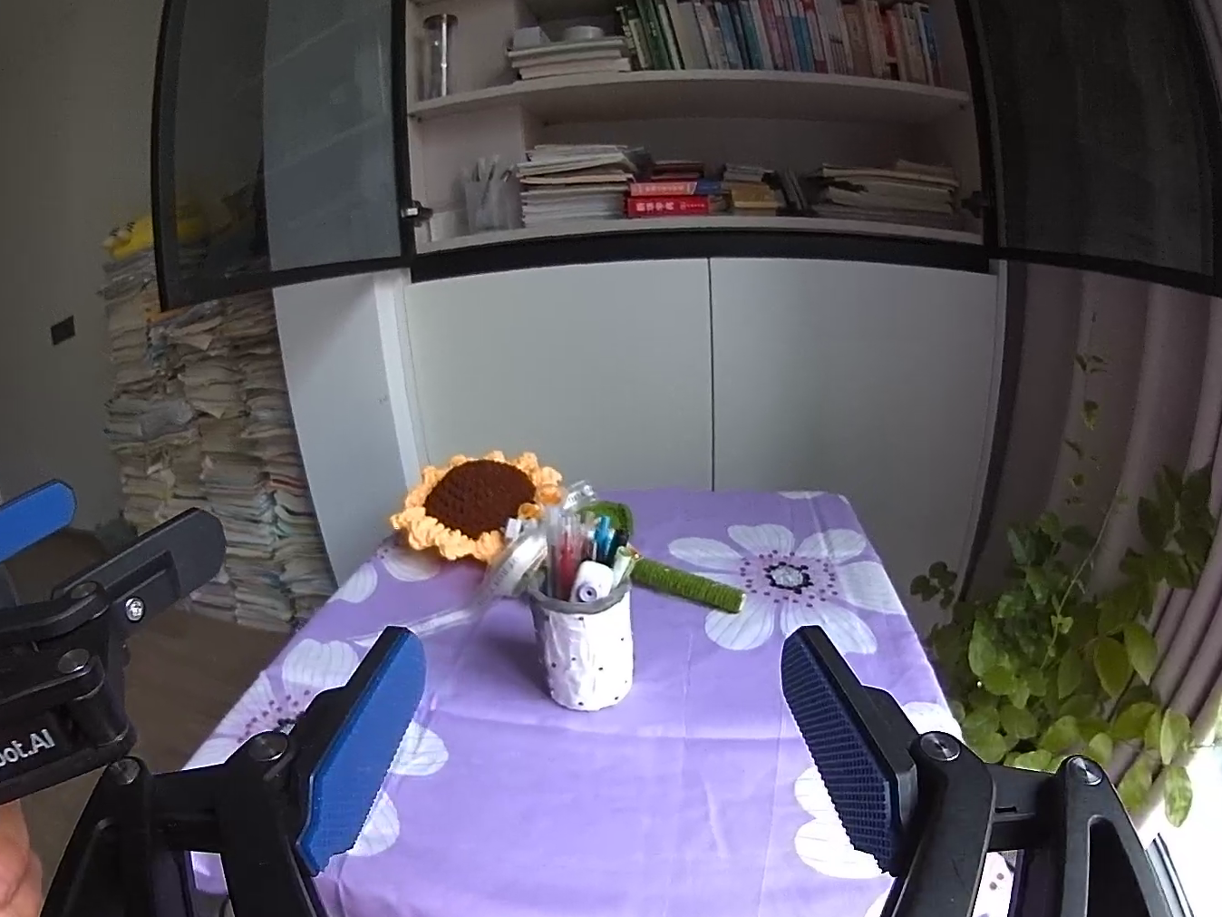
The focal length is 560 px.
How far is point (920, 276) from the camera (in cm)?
77.1
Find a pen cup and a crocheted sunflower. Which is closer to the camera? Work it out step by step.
Pen cup: at (587, 649), depth ~ 37.5 cm
Crocheted sunflower: at (456, 511), depth ~ 60.8 cm
Compare the depths: 37.5 < 60.8
Closer to the camera: pen cup
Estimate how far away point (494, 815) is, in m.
0.31
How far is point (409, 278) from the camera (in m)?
0.91
